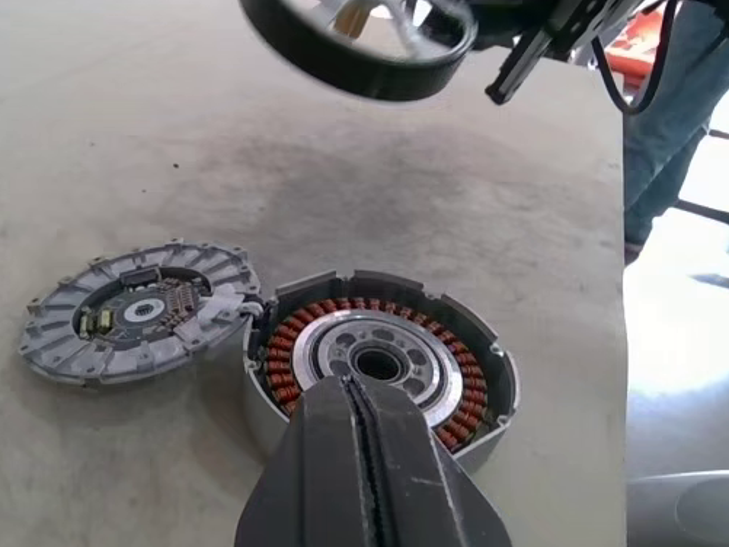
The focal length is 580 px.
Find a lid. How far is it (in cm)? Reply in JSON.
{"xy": [122, 322], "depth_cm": 20.8}
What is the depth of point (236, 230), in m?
0.278
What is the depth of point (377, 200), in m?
0.314
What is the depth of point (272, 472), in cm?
7.2
